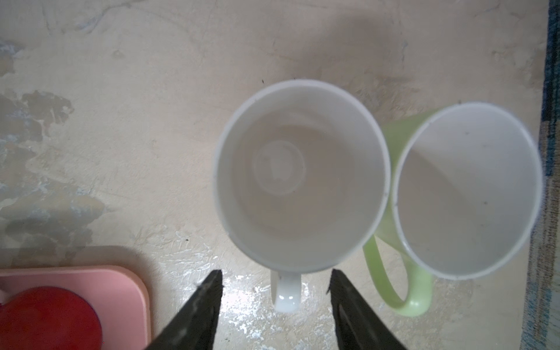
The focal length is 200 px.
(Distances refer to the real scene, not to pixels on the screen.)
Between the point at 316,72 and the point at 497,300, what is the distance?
31.8 centimetres

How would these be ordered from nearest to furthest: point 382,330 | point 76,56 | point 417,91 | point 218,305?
point 382,330, point 218,305, point 76,56, point 417,91

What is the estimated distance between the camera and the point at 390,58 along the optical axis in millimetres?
193

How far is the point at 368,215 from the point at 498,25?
0.267 m

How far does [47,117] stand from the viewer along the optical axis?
0.543ft

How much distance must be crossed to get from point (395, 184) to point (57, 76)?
26.1 centimetres

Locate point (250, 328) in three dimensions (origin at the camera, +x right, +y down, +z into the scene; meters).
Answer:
(-0.027, 0.146, 0.198)

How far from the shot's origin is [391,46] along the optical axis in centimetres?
19.2

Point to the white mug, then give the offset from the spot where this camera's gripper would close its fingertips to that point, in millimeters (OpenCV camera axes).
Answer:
(299,176), offset (23, -47, 92)

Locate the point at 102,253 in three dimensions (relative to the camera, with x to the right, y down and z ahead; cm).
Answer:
(-15.7, 6.9, 17.8)

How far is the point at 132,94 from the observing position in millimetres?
171

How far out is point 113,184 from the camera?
0.573ft

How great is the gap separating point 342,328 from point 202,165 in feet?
0.503

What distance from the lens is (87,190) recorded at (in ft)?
0.567

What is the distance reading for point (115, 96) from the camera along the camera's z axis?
0.557ft

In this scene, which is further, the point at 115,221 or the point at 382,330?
the point at 115,221

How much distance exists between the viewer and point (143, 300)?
0.560 feet

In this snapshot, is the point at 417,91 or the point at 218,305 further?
the point at 417,91

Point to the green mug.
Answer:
(467, 191)
